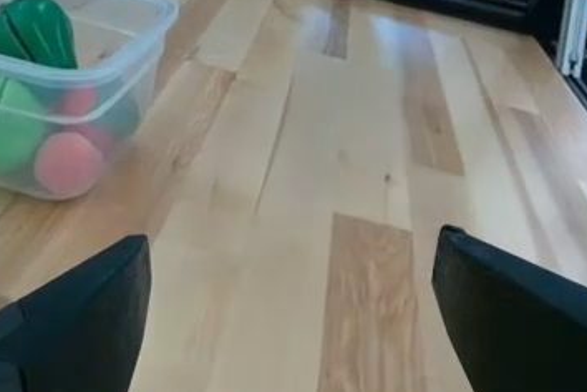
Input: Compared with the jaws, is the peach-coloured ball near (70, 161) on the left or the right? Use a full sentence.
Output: The peach-coloured ball near (70, 161) is positioned to the gripper's left.
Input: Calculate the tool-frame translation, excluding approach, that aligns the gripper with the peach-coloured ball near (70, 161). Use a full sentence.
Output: Aligning the claw with the peach-coloured ball near (70, 161) in the gripper's own frame takes 9.1 cm to the left and 3.2 cm down.
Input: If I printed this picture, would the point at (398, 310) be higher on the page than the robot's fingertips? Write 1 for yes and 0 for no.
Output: 0.
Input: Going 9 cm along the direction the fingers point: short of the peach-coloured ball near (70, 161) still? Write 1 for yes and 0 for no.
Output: 1
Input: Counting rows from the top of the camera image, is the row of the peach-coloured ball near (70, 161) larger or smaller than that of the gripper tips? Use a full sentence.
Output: The row number is smaller for the peach-coloured ball near (70, 161).
